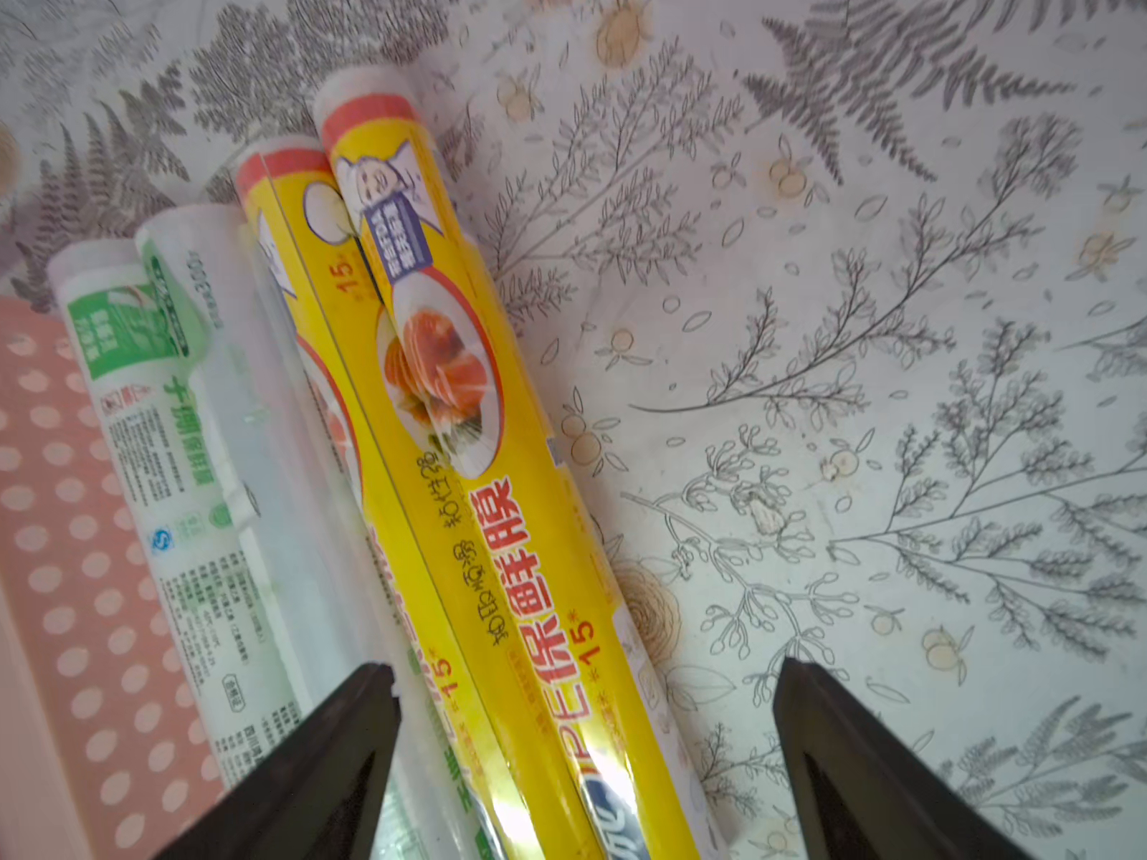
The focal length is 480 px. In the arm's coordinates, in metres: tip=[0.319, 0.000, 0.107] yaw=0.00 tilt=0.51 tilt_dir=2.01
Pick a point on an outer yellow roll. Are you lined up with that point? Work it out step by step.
Outer yellow roll: at (626, 760)
Going straight down, the gripper lands at: (643, 558)
Error right in the image ≈ -0.001 m
Error up in the image ≈ -0.053 m
Image right, in the arm's axes = (cos(yaw), sin(yaw)) = (cos(0.00), sin(0.00)) = (1.000, 0.000)
Image up, in the arm's axes = (-sin(yaw), cos(yaw)) = (0.000, 1.000)
Move = error right * image right + error up * image up = -0.001 * (1.000, 0.000) + (-0.053) * (0.000, 1.000) = (-0.001, -0.053) m
New position = tip + move = (0.319, 0.000) + (-0.001, -0.053) = (0.318, -0.053) m
Distance to move = sqrt((-0.001)^2 + (-0.053)^2) = 0.053 m
Lined up (within 0.02 m)? 0.053 >= 0.02, so no
